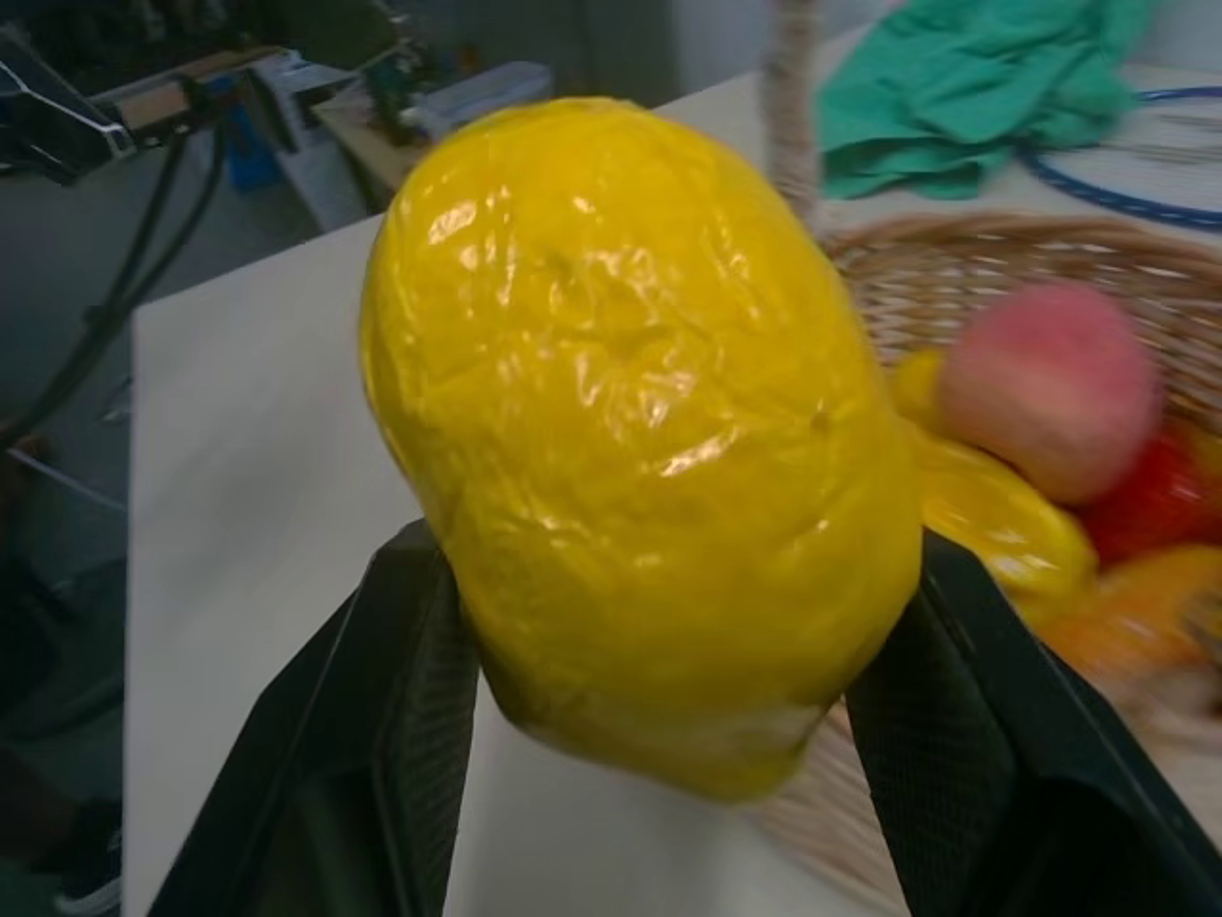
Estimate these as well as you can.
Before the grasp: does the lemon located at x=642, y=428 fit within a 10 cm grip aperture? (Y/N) Y
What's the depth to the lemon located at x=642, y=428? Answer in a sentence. The lemon located at x=642, y=428 is at a depth of 60 mm.
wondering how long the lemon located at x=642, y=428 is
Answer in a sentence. The overall length of the lemon located at x=642, y=428 works out to 75 mm.
